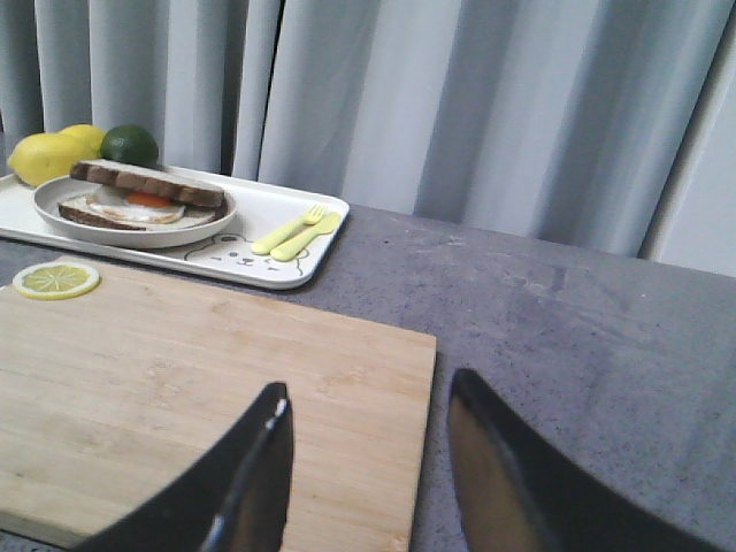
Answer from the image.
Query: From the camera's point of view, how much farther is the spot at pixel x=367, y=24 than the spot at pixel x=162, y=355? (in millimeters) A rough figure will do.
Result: 368 mm.
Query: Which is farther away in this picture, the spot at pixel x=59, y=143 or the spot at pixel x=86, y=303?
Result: The spot at pixel x=59, y=143.
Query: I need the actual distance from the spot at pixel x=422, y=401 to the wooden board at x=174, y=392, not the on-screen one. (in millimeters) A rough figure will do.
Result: 158 mm.
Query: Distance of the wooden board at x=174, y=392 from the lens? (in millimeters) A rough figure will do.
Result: 349 mm.
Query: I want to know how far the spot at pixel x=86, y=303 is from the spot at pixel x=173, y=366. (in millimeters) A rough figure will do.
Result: 104 mm.
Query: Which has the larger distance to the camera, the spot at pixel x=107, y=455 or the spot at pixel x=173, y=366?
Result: The spot at pixel x=173, y=366.
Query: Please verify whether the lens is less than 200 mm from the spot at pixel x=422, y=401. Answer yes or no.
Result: No.
